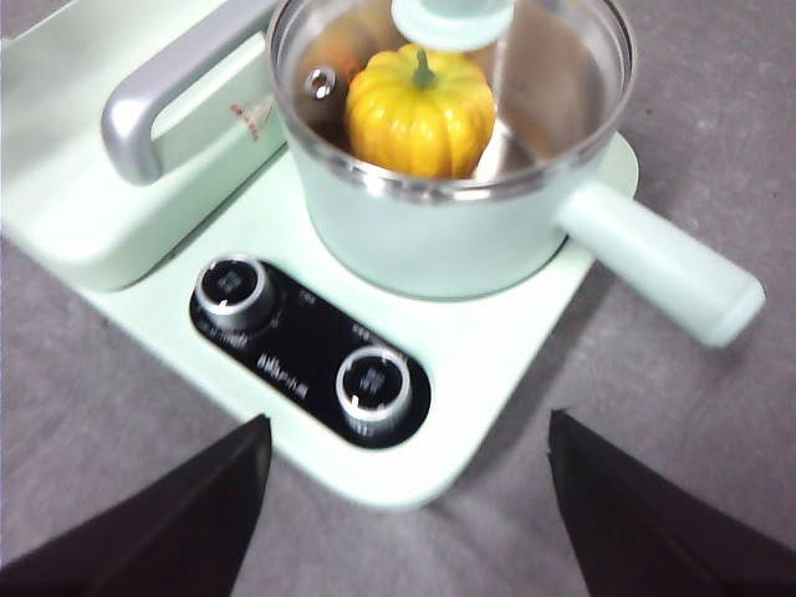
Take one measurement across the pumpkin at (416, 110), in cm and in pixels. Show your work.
Actual size: about 7.8 cm
Opposite edges: (347, 95), (494, 127)
Size in the image = sqrt((494 - 347)^2 + (127 - 95)^2) = 150 px
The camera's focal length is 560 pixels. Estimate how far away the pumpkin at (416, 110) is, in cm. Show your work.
Distance from the camera = focal length * actual size / size in the image = 560 * 7.8 / 150 = 29.1 cm
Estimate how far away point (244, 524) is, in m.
0.11
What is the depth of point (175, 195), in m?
0.28
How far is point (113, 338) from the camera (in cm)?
33.7
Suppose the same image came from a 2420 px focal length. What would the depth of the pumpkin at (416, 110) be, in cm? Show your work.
Distance from the camera = focal length * actual size / size in the image = 2420 * 7.8 / 150 = 125.8 cm
